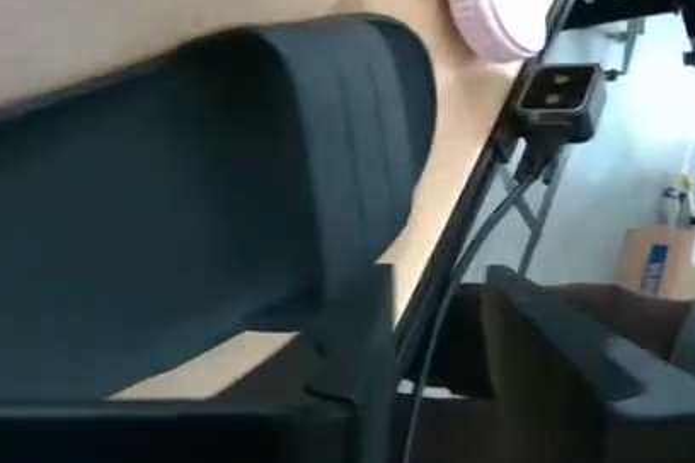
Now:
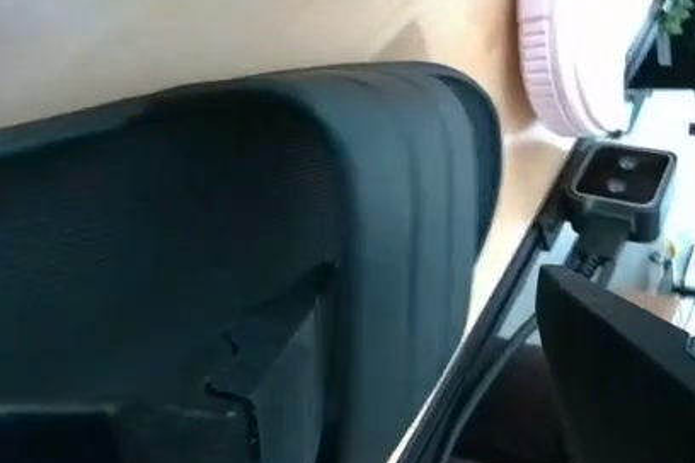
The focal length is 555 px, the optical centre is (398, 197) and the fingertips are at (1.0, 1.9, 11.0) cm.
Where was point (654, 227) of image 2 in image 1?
[587, 126]
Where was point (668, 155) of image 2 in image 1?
[593, 66]
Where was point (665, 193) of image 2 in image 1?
[592, 97]
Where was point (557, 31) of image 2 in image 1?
out of view
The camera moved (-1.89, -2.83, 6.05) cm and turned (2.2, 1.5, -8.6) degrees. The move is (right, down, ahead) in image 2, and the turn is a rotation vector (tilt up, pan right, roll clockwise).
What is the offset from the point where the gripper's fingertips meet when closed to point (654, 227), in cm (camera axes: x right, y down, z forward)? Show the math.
Match in image 1: (587, 126)
Lens distortion: small
Corrected for the turn = (587, 126) rotated by (-2.2, -1.5, 8.6) degrees = (577, 176)
Disparity in x = 577 - 654 = -77 px
Pixels from centre = 577 - 398 = 179 px
Depth = (focal length * move right - pixels from centre * move ahead) / disparity = (555 * (-1.89) - 179 * 6.05) / (-77) = (-1048.95 - 1082.95) / (-77) = -2131.9 / (-77) = 27.7 cm
Right of the camera = (x - centre x) * depth / focal length = (654 - 398) * 27.7 / 555 = 12.8 cm
Down from the camera = (y - centre y) * depth / focal length = (227 - 197) * 27.7 / 555 = 1.5 cm
Offset = (right, down, depth) - fingertips = (12.8, 1.5, 27.7) - (1.0, 1.9, 11.0) = (11.8, -0.4, 16.7) cm
Between the fingers? no
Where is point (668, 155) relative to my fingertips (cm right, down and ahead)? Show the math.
Match in image 1: (593, 66)
Lens distortion: small
Corrected for the turn = (593, 66) rotated by (-2.2, -1.5, 8.6) degrees = (591, 118)
Disparity in x = 591 - 668 = -77 px
Pixels from centre = 591 - 398 = 193 px
Depth = (focal length * move right - pixels from centre * move ahead) / disparity = (555 * (-1.89) - 193 * 6.05) / (-77) = (-1048.95 - 1167.65) / (-77) = -2216.6 / (-77) = 28.8 cm
Right of the camera = (x - centre x) * depth / focal length = (668 - 398) * 28.8 / 555 = 14.0 cm
Down from the camera = (y - centre y) * depth / focal length = (155 - 197) * 28.8 / 555 = -2.2 cm
Offset = (right, down, depth) - fingertips = (14.0, -2.2, 28.8) - (1.0, 1.9, 11.0) = (13.0, -4.1, 17.8) cm
Between the fingers? no
